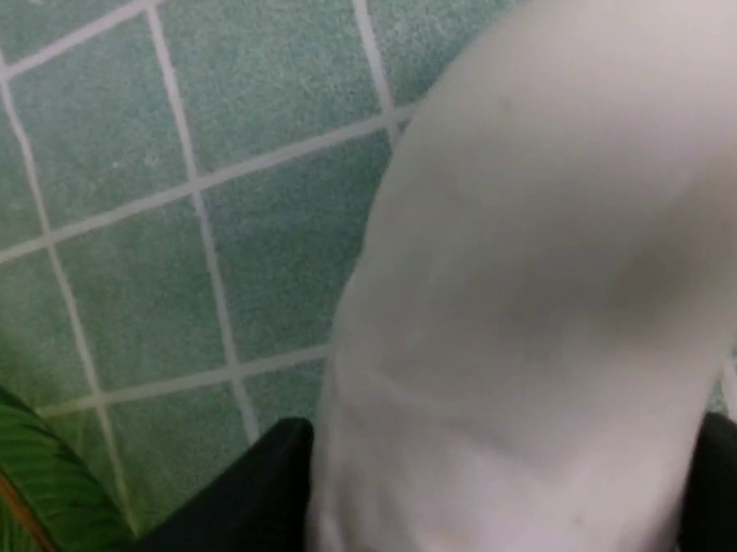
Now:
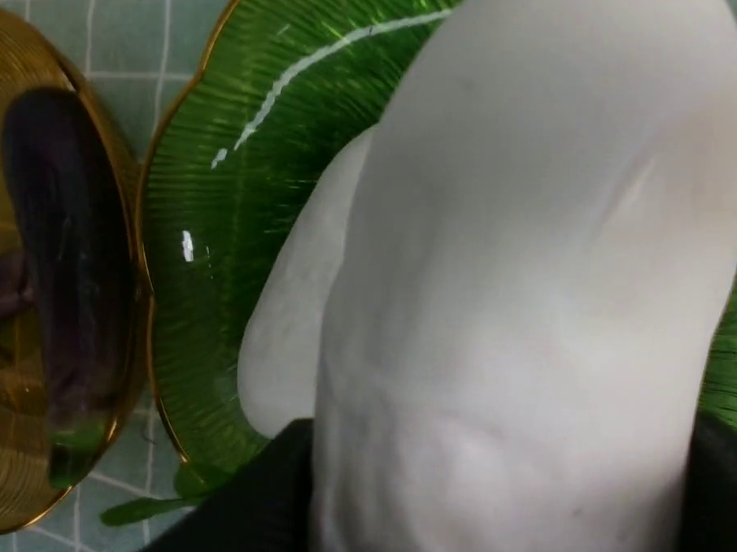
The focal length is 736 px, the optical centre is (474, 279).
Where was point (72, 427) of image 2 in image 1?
out of view
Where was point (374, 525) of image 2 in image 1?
moved
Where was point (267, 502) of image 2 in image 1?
on the gripper
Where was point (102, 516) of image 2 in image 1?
out of view
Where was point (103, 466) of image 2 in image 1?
out of view
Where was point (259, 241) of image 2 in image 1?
out of view
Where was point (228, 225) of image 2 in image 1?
out of view
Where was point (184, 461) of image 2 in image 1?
out of view
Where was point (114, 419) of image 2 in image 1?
out of view
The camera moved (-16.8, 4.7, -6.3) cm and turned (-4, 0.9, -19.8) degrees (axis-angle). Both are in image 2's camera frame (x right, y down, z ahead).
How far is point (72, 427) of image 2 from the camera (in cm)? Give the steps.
Same point in image 1: out of view, so can't triangulate
Depth: about 29.1 cm
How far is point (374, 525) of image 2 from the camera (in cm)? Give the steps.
Same point in image 1: it moved, so can't triangulate
Depth: about 8.2 cm
